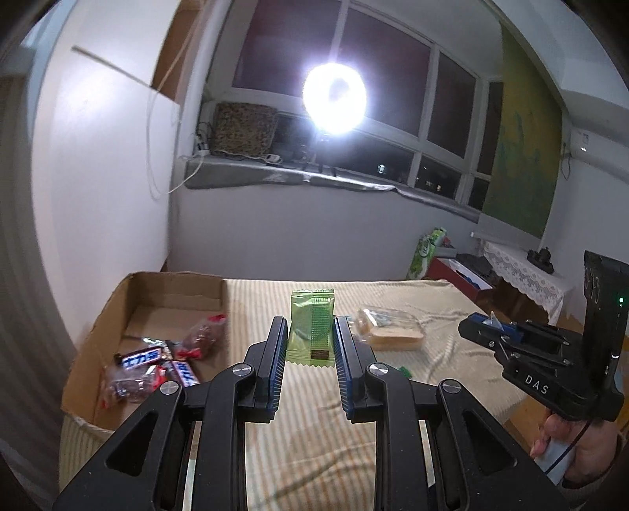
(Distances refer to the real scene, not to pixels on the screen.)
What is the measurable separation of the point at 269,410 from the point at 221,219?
0.821m

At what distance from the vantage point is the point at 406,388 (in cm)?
6.5

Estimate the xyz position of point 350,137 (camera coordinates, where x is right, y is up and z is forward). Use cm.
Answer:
(28.4, 86.8, 151.9)

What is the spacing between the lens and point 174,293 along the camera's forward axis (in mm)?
334

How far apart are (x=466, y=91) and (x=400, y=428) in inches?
104.22

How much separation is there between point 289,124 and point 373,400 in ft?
5.134

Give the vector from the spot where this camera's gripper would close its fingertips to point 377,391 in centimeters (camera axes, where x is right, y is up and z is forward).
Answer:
(2.3, -0.8, -6.0)

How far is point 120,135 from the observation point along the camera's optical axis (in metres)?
0.277

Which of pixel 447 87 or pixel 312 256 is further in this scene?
pixel 447 87

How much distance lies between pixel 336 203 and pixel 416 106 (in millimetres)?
1420

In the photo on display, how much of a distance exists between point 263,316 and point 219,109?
53.09 inches

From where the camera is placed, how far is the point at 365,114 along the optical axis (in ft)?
4.806

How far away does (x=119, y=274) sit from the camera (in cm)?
35.8

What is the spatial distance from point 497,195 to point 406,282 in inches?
42.31

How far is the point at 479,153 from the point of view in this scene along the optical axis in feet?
5.783

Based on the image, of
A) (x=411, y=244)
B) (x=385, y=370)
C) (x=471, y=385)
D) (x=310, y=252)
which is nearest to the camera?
(x=385, y=370)

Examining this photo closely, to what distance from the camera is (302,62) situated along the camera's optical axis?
1182 millimetres

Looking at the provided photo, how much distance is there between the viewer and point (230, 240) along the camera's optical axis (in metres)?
0.850

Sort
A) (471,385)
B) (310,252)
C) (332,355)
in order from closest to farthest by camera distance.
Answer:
(332,355)
(471,385)
(310,252)

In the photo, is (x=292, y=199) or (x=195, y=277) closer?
(x=195, y=277)

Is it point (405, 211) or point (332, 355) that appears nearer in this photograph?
point (332, 355)

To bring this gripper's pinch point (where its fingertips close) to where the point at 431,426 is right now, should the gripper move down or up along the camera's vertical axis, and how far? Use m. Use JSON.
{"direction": "down", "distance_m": 0.020}

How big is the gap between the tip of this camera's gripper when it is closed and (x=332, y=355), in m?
0.025

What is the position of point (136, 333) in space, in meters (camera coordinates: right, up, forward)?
(-0.244, -0.101, 0.265)

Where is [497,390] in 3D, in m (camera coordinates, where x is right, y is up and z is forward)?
(0.317, -0.218, 0.271)

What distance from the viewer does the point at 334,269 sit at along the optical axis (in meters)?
1.039

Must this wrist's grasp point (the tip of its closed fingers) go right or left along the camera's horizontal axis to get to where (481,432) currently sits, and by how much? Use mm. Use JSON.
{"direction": "right", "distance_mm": 51}
